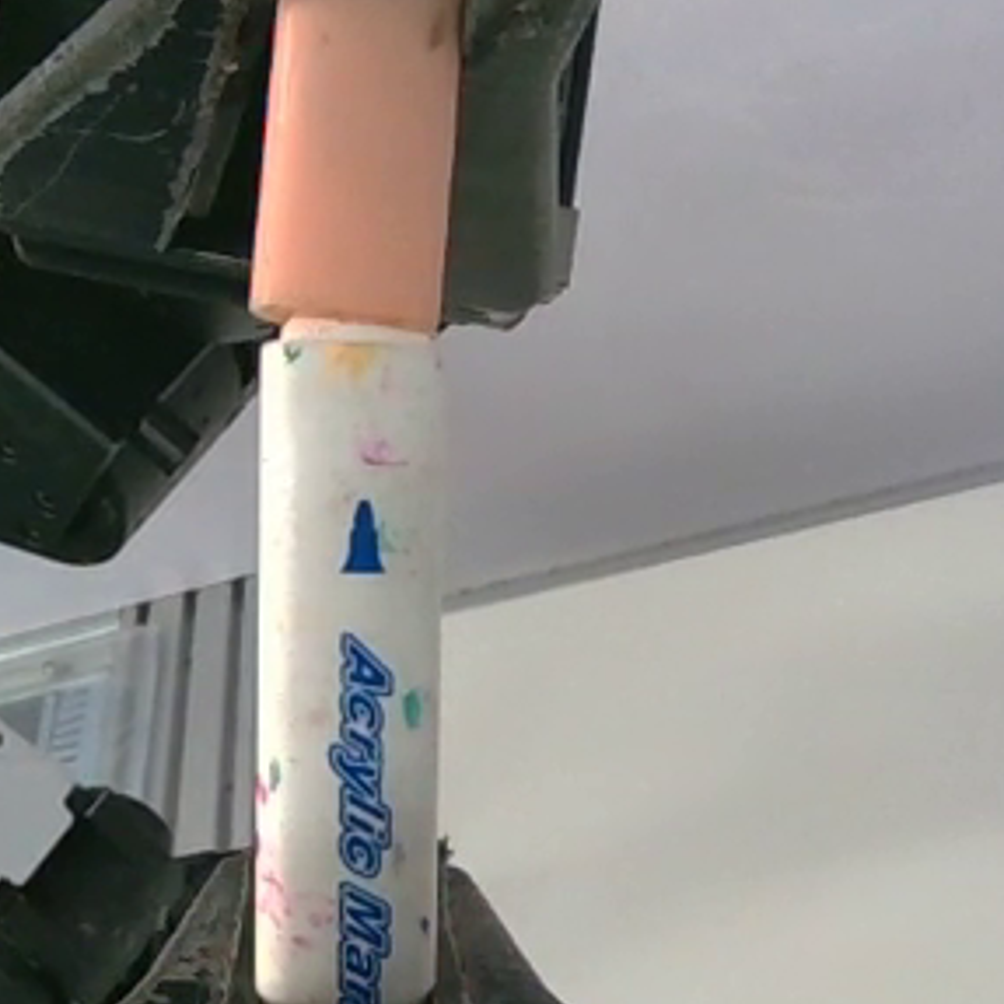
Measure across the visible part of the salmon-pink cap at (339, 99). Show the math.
Real span ≈ 1.3 cm
Opposite edges: (272, 95), (457, 108)
Apparent span = √((457 − 272)² + (108 − 95)²) = 185 px
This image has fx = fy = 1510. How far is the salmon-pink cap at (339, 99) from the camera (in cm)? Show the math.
Distance = focal length × real span / apparent span = 1510 × 1.3 / 185 = 10.6 cm
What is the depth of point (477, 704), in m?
0.761
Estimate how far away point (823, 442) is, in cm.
81.8
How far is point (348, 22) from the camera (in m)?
0.100
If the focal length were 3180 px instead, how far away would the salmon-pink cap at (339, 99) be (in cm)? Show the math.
Distance = focal length × real span / apparent span = 3180 × 1.3 / 185 = 22.3 cm
